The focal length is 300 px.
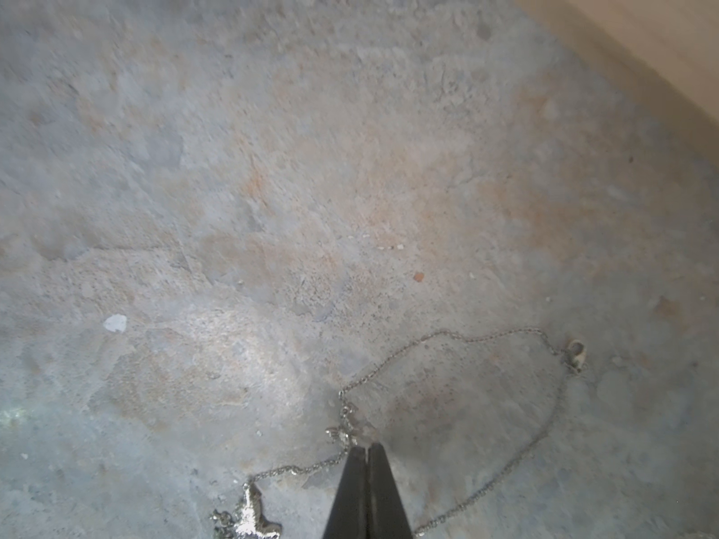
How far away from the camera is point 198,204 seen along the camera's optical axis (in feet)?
0.39

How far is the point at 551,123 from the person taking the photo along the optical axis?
0.11m

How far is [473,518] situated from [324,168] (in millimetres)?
137

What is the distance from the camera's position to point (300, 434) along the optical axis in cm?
11.6

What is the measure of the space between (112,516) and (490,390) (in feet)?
0.53

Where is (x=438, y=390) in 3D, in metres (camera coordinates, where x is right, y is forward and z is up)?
(0.030, 0.112, -0.043)

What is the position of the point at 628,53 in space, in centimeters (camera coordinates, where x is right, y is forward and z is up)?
(8.3, 9.5, 6.2)

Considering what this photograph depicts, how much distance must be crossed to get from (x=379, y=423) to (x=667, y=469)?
0.11 meters

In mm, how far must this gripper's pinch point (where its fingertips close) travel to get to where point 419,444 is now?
30

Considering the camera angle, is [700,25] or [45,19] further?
[45,19]

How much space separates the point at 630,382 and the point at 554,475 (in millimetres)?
43

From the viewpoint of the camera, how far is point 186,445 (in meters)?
0.12

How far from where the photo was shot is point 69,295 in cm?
12.2

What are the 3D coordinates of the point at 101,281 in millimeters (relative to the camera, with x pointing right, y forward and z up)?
(-102, 121, -5)

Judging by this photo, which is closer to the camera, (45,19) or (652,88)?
(652,88)

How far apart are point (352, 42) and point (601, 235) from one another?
0.11 meters

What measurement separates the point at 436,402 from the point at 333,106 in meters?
0.11

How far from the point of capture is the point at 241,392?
11.7 centimetres

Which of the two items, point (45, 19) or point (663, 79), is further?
point (45, 19)

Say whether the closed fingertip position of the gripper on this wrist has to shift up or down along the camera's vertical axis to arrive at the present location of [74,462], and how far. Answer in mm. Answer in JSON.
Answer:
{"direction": "down", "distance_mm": 18}

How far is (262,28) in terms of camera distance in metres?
0.12

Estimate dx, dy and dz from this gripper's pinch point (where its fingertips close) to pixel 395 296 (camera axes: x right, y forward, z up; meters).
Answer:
(0.011, 0.021, 0.046)

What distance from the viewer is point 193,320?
119 mm

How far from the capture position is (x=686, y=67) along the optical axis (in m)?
0.09

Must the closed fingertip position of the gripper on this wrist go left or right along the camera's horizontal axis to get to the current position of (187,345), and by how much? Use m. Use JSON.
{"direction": "left", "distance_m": 0.070}
